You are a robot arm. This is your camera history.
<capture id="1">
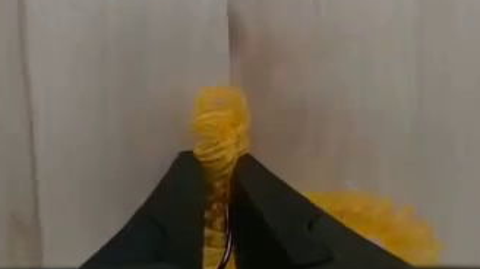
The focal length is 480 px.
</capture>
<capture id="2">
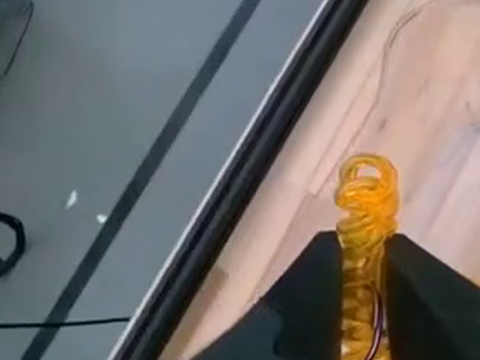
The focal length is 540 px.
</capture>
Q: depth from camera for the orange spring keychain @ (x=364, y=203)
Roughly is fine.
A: 0.09m
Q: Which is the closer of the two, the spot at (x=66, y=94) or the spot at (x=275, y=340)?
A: the spot at (x=275, y=340)
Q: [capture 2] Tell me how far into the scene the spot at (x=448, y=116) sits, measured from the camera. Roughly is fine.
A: 0.34m
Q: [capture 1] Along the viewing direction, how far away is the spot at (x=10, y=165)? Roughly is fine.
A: 0.10m
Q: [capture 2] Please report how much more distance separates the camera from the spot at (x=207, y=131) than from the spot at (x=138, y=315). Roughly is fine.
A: 1.34m
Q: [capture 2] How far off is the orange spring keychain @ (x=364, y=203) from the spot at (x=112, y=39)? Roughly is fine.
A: 2.21m
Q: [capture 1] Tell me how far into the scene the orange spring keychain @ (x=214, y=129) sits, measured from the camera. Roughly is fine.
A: 0.10m
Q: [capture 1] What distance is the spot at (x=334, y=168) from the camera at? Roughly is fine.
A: 0.11m
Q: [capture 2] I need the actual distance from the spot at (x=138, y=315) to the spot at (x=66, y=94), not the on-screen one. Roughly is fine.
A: 1.94m
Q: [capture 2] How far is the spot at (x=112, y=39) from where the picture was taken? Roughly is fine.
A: 2.17m
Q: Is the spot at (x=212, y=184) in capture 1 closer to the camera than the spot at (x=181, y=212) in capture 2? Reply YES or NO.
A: YES
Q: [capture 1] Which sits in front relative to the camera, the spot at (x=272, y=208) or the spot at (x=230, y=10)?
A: the spot at (x=272, y=208)
